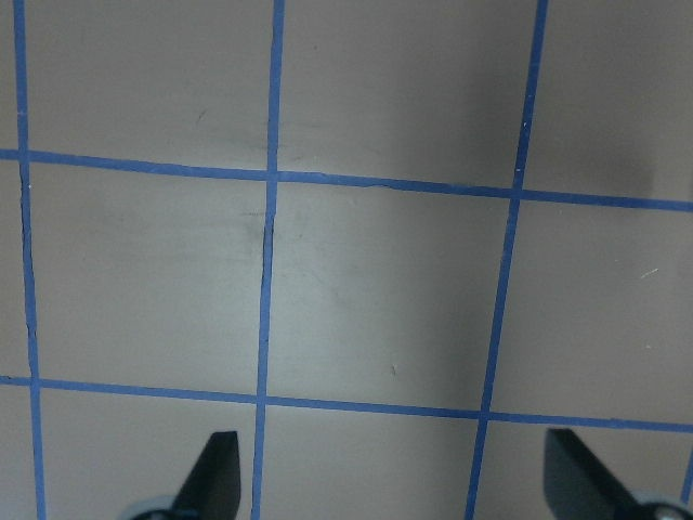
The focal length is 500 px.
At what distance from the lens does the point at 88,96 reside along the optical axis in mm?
474

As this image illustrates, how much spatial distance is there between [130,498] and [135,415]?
0.340 feet

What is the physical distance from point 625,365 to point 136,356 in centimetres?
51.6

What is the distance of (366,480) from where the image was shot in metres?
0.556

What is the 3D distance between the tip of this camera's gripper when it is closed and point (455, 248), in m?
0.363

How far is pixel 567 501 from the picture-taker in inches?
5.12

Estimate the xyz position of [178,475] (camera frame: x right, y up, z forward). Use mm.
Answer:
(-192, -240, 554)

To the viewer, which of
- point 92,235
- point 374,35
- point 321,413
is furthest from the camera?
point 321,413

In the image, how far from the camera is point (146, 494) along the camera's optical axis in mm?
559

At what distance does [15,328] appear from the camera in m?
0.520

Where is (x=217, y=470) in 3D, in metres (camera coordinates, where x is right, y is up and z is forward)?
(-0.033, -0.053, 0.124)

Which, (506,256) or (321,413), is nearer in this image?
(506,256)

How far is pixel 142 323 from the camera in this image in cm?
51.9

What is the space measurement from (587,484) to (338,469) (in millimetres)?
476

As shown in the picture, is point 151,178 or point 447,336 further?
point 447,336

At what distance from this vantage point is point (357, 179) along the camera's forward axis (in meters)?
0.491

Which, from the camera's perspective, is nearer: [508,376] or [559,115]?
[559,115]

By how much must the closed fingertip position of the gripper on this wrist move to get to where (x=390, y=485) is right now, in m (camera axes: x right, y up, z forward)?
(0.032, -0.194, 0.397)

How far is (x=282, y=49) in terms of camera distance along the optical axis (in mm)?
466

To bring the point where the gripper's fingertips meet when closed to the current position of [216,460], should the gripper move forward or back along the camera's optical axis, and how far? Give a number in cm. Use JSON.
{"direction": "back", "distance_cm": 3.4}

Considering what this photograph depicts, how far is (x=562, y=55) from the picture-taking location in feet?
1.538

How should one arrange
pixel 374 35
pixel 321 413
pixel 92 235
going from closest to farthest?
pixel 374 35, pixel 92 235, pixel 321 413

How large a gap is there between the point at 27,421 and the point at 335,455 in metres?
0.336

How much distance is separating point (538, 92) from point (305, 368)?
1.180ft

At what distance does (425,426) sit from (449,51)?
383 mm

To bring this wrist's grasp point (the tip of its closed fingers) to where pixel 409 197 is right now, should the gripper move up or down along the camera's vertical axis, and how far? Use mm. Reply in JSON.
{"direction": "up", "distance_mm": 119}

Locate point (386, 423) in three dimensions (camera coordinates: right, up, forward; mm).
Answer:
(37, -178, 543)
